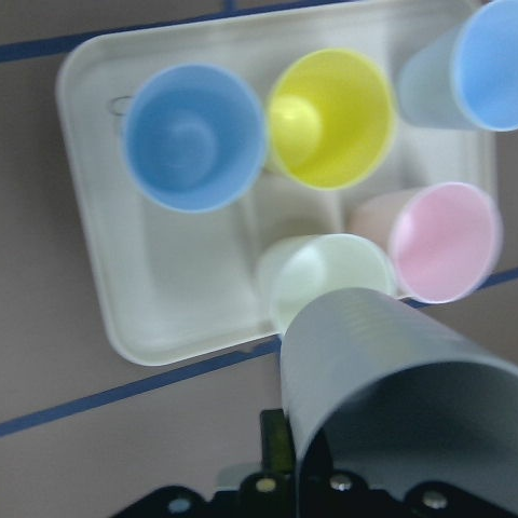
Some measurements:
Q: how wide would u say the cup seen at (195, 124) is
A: approx. 0.086 meters
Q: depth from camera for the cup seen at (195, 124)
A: approx. 0.338 meters
